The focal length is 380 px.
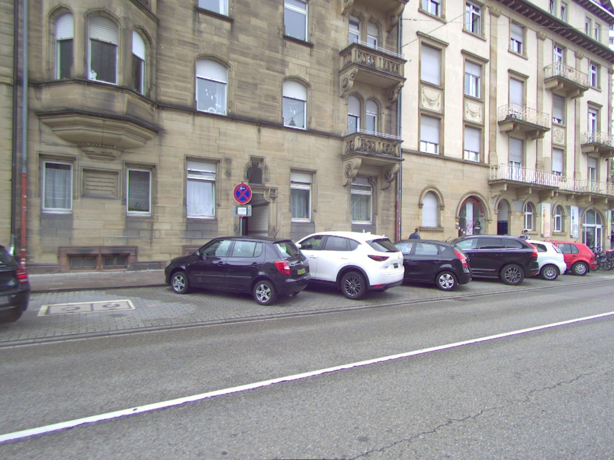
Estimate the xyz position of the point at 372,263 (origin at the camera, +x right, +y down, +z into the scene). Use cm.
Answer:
(164, 82, 946)

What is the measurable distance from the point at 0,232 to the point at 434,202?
1828 centimetres

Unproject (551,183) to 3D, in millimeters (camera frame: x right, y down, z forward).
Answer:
(15798, -2861, 24320)

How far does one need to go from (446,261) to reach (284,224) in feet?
21.8

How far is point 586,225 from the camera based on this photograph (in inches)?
1135

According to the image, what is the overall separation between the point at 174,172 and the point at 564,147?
2736 cm

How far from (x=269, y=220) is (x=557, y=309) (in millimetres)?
10160

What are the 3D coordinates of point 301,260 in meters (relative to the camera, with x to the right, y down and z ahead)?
(-0.13, 0.72, 9.41)

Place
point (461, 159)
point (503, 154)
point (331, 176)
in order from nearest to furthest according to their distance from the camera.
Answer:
point (331, 176) < point (461, 159) < point (503, 154)

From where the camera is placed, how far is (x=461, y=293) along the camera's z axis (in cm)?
1086

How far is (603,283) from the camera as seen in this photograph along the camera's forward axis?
522 inches

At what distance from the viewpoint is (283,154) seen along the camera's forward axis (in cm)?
1546

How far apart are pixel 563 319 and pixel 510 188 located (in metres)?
18.7

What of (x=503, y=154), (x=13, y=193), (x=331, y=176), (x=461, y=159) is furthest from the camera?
(x=503, y=154)

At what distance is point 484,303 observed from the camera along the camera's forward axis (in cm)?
900

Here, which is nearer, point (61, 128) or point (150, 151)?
point (61, 128)

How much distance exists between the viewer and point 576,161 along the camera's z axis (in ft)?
92.0

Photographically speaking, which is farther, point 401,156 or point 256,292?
point 401,156

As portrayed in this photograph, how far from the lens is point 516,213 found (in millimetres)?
23872

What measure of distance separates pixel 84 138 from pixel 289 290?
8000 mm

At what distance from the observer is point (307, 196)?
16370mm

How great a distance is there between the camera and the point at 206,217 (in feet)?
45.3

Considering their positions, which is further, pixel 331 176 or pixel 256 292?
pixel 331 176
